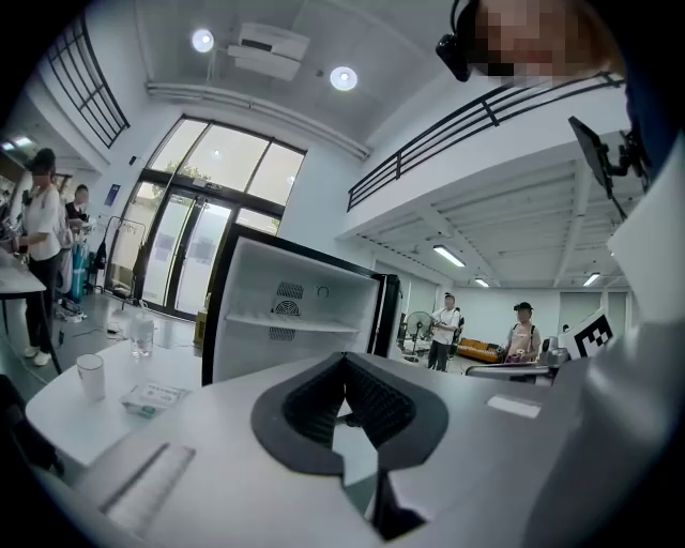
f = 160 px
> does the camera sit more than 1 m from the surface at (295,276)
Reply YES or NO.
NO.
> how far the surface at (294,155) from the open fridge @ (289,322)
4.42 m.
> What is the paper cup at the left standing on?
The paper cup is standing on a white table.
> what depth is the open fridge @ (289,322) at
0.38 m.
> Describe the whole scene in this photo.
A wide fisheye view shows a bright, high-ceilinged room with tall glass doors and dark railings on an upper level. A dark gripper is in the foreground, with a small open fridge behind it and a white table holding a cup and a clear bottle to the left. Several people are standing around the room, and part of a person with a blurred face is close to the camera at the top right.
